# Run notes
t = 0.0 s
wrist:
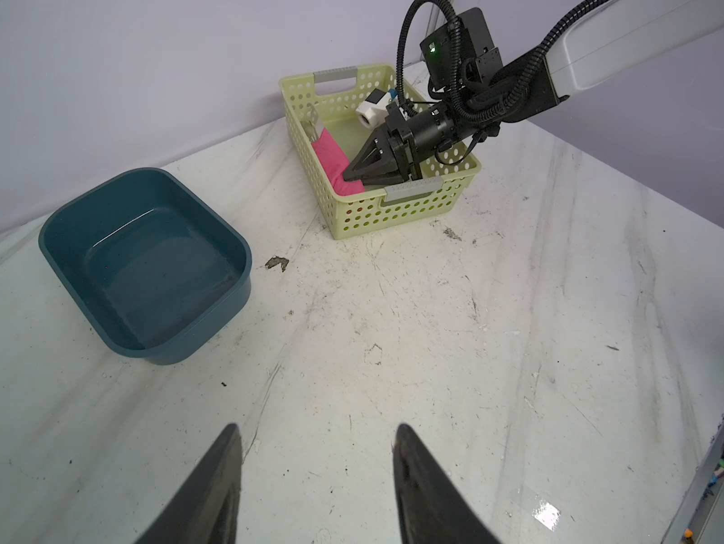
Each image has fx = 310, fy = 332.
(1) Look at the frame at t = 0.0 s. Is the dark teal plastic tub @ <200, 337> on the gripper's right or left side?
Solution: It's left for the dark teal plastic tub @ <200, 337>.
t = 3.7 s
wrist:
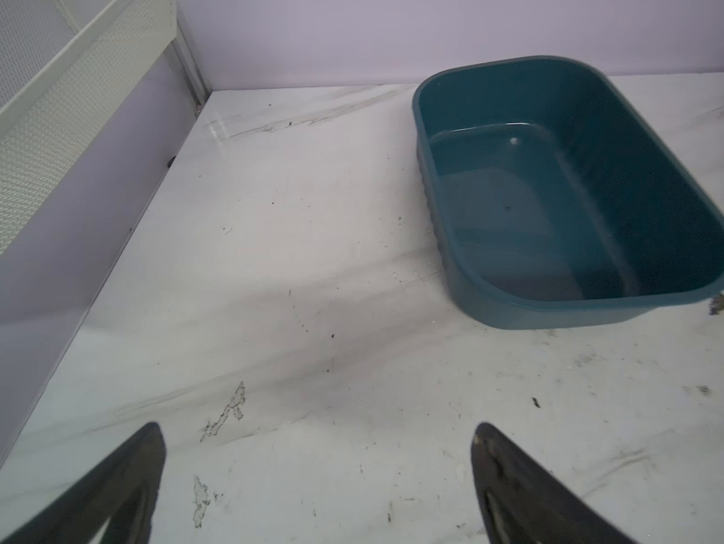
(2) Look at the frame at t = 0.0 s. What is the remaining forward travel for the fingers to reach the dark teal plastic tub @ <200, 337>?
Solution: Roughly 0.198 metres.
